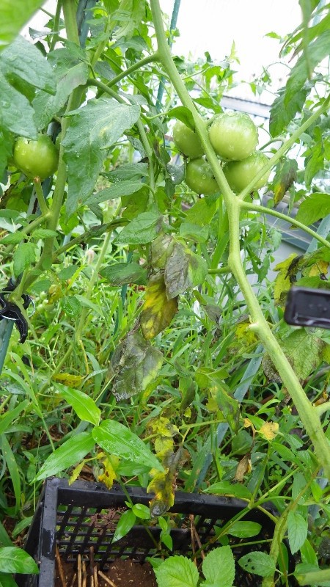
The depth of the green tomato at (233,136) is 38 inches.
The depth of the yellowing leaf at (156,308) is 38 inches.
The depth of the unripe tomato cluster at (229,150) is 39 inches.
The depth of the tomato leaf at (92,143) is 36 inches.
